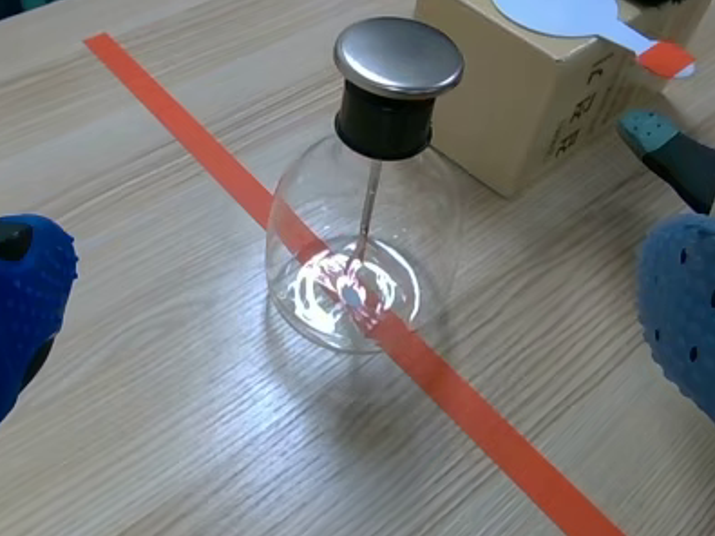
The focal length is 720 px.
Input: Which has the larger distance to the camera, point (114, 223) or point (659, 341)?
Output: Point (114, 223).
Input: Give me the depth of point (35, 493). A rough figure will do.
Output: 12 in.
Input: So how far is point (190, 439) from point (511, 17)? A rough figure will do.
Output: 10 in.
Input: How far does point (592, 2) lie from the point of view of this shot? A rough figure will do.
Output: 15 in.
